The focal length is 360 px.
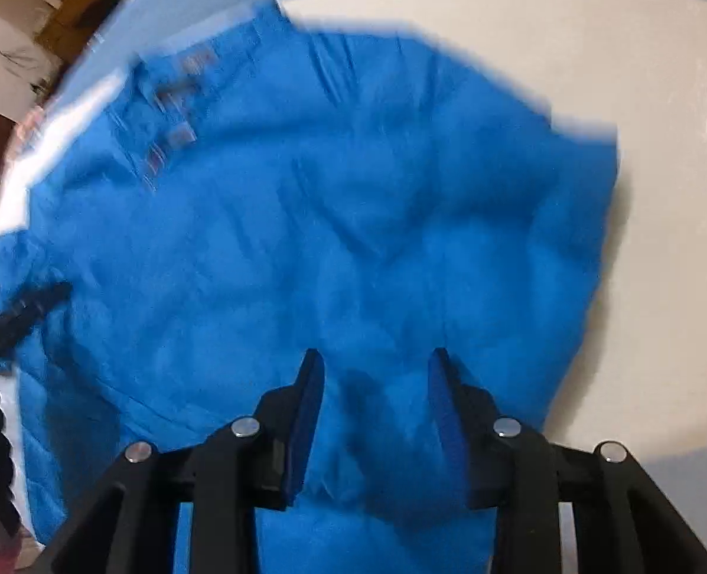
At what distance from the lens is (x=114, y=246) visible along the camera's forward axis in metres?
0.203

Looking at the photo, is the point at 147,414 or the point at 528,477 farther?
the point at 147,414

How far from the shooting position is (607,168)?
0.387 feet

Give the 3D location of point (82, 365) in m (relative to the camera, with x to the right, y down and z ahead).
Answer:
(-0.185, 0.055, 0.191)

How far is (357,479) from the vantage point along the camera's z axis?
0.444 feet

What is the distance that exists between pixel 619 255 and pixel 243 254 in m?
0.170

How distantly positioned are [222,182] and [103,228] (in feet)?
0.371

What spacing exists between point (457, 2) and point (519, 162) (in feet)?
0.416

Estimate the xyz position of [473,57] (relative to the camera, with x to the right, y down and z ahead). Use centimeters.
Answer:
(6.1, -11.9, 15.3)

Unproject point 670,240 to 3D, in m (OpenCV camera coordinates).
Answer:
(0.138, -0.019, 0.112)

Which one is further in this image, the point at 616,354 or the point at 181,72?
the point at 181,72

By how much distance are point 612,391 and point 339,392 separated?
113 mm

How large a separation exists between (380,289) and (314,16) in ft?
0.626

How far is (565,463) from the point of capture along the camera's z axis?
0.067 meters

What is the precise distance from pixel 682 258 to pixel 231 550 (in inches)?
7.28

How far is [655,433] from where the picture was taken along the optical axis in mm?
104

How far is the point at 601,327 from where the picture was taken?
0.120 m

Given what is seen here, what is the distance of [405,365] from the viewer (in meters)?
0.138

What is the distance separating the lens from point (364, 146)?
157mm

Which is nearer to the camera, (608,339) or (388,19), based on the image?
(608,339)

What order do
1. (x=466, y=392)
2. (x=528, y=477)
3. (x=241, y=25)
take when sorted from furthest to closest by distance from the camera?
(x=241, y=25) > (x=466, y=392) > (x=528, y=477)

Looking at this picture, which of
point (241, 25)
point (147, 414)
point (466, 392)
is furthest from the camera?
point (241, 25)

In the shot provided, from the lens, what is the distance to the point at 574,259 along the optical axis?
0.390 feet
